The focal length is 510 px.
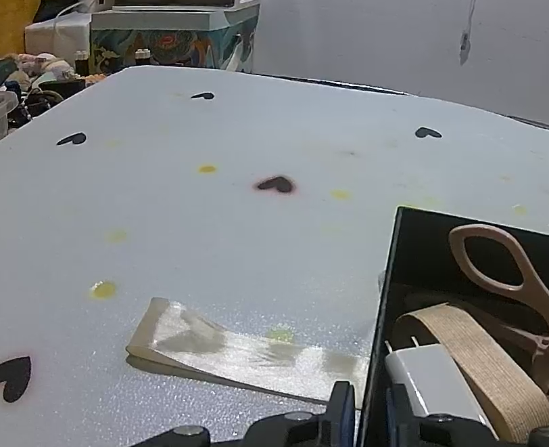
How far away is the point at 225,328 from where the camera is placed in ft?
0.861

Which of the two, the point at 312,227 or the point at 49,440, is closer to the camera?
the point at 49,440

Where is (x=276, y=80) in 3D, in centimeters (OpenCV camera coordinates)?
(-0.2, -18.2, 62.8)

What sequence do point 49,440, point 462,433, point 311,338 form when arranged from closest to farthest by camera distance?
1. point 462,433
2. point 49,440
3. point 311,338

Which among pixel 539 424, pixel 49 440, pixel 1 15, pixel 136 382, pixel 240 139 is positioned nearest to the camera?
pixel 539 424

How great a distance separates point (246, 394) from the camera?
0.225 metres

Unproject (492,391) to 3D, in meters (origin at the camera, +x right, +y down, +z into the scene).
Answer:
(0.082, 0.064, 0.172)

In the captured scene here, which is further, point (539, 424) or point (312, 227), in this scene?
point (312, 227)

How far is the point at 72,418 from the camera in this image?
0.209 metres

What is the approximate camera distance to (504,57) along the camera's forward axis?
3.838ft

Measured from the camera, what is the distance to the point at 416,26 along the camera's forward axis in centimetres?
120.9

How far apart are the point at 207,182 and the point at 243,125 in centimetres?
12.4

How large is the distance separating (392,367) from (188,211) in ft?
0.712

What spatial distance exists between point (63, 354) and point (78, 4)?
4.166 feet

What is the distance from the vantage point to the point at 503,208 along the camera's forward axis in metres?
0.381

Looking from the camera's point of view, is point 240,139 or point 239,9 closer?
point 240,139

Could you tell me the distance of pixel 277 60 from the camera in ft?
4.458

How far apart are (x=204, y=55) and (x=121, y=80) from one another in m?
0.503

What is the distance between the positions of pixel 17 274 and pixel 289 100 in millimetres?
366

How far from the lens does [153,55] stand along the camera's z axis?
1.115 metres

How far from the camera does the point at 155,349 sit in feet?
0.777

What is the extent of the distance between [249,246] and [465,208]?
17.4cm

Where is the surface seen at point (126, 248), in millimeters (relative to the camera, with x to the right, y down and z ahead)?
(-98, 14, 321)
